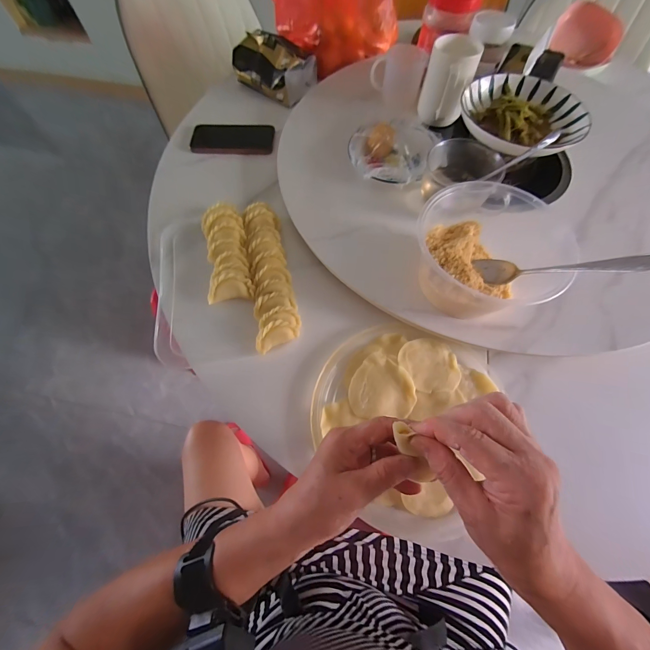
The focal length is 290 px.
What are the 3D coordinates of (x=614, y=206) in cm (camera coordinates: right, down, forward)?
(46.0, -18.9, 45.7)

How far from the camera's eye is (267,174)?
1.747 ft

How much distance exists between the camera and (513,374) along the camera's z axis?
378 millimetres

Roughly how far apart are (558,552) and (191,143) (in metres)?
0.748

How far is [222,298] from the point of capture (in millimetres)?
403

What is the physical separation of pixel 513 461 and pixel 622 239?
0.456 metres

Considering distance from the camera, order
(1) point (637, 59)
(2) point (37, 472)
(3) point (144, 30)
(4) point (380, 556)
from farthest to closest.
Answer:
1. (2) point (37, 472)
2. (1) point (637, 59)
3. (3) point (144, 30)
4. (4) point (380, 556)

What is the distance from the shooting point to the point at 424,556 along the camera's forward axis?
0.482m

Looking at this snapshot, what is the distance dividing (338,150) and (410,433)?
1.493 ft

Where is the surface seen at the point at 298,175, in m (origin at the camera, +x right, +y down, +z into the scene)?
(-0.043, -0.244, 0.468)

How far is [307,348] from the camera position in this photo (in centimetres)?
39.0

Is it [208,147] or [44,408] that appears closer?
[208,147]

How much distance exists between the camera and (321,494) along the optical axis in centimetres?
22.1

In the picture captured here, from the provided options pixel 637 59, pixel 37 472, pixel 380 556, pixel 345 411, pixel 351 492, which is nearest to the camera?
pixel 351 492

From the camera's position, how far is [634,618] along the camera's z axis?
19.8 cm

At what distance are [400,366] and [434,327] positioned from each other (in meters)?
0.071

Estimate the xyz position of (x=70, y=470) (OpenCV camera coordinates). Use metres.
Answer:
(-0.911, 0.522, 1.029)

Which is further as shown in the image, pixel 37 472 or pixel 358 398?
pixel 37 472

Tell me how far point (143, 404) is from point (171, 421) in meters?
0.141

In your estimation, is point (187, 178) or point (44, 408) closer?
point (187, 178)

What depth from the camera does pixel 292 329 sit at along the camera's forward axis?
1.250ft

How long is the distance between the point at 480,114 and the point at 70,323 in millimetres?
1667

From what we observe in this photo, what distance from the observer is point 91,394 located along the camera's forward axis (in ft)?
3.778
